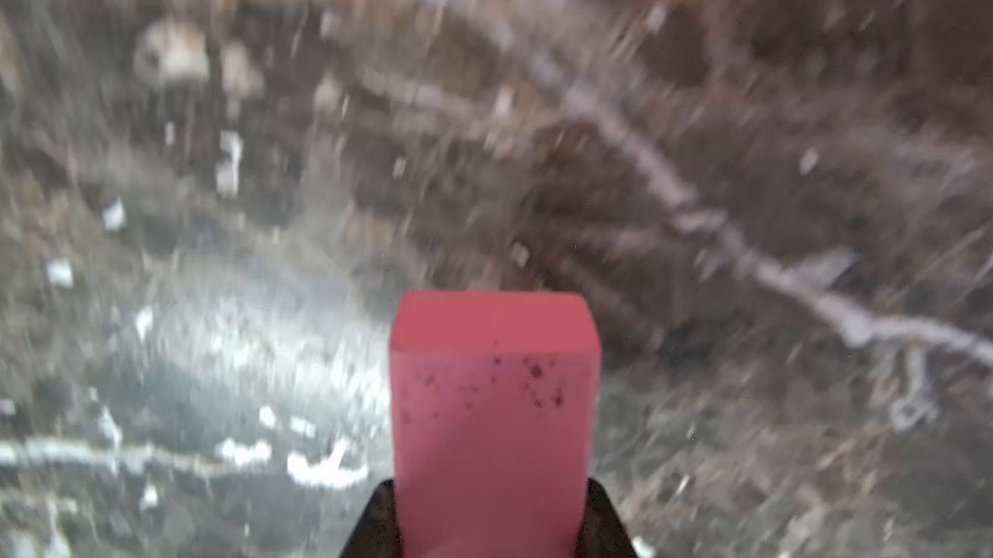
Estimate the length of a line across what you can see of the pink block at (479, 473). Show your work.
Actual span: about 3.0 cm
Edges: (396, 473), (587, 473)
Span in pixels = 587 - 396 = 191 px
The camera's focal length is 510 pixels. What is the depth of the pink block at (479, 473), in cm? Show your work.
Depth = focal length * actual span / span in pixels = 510 * 3.0 / 191 = 8.0 cm
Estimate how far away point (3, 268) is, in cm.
12.6
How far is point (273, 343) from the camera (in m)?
0.128
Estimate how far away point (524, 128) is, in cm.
11.7
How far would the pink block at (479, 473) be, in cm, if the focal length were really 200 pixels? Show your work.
Depth = focal length * actual span / span in pixels = 200 * 3.0 / 191 = 3.1 cm
